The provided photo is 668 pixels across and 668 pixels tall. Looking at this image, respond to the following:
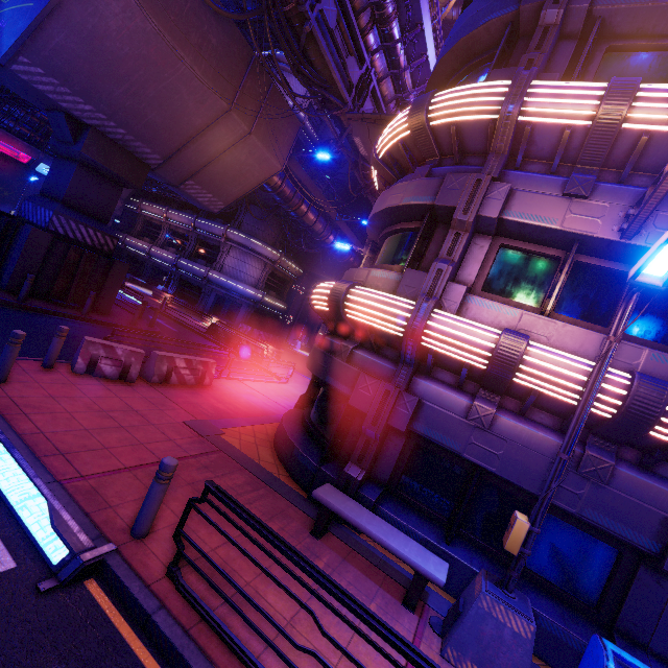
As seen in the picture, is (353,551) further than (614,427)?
Yes

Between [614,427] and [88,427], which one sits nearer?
[614,427]

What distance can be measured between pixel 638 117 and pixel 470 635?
840 centimetres

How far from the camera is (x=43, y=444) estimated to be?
5.40 meters

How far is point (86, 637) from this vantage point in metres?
3.27

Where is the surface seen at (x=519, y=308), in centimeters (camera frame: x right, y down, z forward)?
(364, -50, 656)

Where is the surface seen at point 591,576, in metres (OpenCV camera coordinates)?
(4.50, 4.25, 5.84)

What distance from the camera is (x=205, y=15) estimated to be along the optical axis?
497 inches

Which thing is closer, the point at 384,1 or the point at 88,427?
the point at 88,427

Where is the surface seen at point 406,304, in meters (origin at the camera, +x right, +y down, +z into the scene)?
(1.41, -0.58, 6.48)

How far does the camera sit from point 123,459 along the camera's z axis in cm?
588

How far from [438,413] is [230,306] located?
103 feet

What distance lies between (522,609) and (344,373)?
4.84 meters

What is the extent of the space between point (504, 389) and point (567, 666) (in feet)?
14.2

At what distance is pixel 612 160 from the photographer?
6.20m

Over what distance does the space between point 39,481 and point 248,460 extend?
3.89 m

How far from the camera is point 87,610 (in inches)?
138

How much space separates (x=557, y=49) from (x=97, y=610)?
491 inches

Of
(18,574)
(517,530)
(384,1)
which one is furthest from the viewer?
(384,1)

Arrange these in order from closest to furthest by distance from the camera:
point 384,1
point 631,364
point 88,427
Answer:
point 631,364 < point 88,427 < point 384,1

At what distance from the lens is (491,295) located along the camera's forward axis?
7.14m

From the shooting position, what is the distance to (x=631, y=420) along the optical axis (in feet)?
15.7

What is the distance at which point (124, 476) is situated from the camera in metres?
5.47
